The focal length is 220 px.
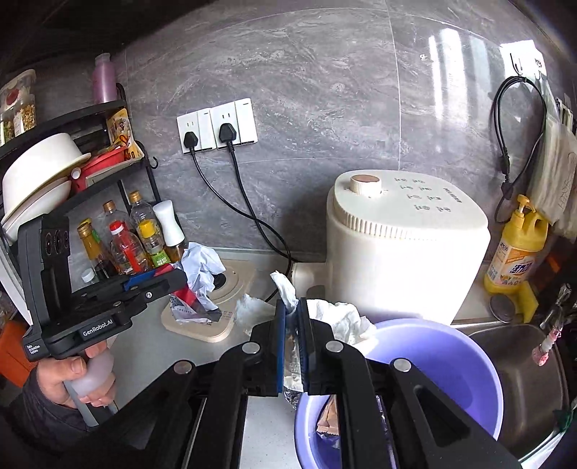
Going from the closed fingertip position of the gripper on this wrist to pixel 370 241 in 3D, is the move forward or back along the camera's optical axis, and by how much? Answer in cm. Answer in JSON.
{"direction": "forward", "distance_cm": 5.6}

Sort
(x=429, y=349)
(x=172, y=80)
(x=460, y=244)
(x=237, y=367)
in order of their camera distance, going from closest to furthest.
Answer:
1. (x=237, y=367)
2. (x=460, y=244)
3. (x=429, y=349)
4. (x=172, y=80)

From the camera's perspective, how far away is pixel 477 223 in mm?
164

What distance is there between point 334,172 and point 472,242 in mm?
279

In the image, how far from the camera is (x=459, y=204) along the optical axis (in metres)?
0.203

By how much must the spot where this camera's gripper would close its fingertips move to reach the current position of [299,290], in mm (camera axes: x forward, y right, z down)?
(219, 17, 32)

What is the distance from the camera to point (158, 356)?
0.349m

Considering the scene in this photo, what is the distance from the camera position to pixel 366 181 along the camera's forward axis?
0.764 feet

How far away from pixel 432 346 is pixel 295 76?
17.27 inches

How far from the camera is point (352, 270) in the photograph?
0.215 meters

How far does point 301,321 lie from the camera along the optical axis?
0.101 meters

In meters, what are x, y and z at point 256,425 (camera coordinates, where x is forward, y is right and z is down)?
(0.247, -0.046, 0.262)

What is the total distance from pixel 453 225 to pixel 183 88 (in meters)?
0.515

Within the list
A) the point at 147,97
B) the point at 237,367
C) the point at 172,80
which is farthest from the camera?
the point at 147,97

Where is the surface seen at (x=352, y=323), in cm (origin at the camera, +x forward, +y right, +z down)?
(12.8, 4.0, 4.7)

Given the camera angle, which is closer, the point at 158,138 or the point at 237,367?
the point at 237,367

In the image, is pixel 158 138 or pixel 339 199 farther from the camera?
pixel 158 138

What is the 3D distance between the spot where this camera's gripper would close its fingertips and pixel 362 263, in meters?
0.103

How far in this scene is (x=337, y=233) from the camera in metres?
0.218

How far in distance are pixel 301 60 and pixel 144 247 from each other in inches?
20.80

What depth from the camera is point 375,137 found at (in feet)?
1.079

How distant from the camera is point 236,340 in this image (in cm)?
38.5

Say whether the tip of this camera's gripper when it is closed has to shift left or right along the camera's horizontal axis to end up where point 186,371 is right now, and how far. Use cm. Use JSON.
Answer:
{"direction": "left", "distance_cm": 3.7}

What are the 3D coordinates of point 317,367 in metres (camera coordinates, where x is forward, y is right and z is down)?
(0.074, 0.011, 0.045)

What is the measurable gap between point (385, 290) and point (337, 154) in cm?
26.3

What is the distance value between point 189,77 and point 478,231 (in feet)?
1.750

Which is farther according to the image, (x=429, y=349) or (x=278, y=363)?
(x=429, y=349)
